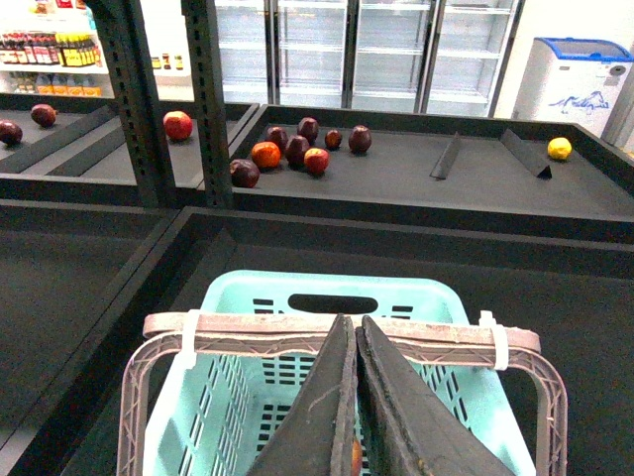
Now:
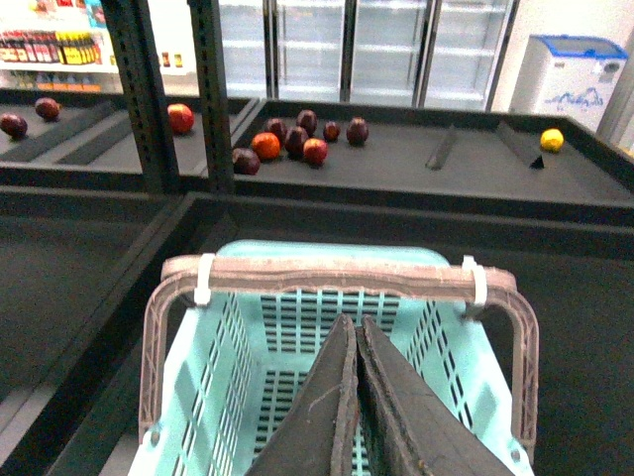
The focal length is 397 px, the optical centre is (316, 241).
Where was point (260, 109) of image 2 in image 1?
[260, 115]
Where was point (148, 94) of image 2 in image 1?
[141, 103]
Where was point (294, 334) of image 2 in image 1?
[293, 366]
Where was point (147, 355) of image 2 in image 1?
[125, 424]
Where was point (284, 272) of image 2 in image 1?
[280, 332]
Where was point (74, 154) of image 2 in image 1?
[69, 164]
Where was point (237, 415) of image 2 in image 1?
[231, 459]
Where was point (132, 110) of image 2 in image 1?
[125, 121]
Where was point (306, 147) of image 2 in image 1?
[307, 157]
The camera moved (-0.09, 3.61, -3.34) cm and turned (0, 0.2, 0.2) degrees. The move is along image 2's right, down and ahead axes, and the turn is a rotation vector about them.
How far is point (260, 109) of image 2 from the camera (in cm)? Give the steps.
Same point in image 1: (260, 115)
Lens distortion: small
Without the rotation = (260, 115) rotated by (0, -0.2, -0.2) degrees = (258, 115)
Parallax in y = 115 - 109 = 6 px, too small to triangulate
Depth ≈ 155.6 cm
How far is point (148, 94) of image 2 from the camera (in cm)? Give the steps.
Same point in image 1: (141, 103)
Lens distortion: small
Without the rotation = (141, 103) rotated by (0, -0.2, -0.2) degrees = (139, 103)
Parallax in x = 139 - 148 = -9 px, too small to triangulate
Depth ≈ 79.5 cm
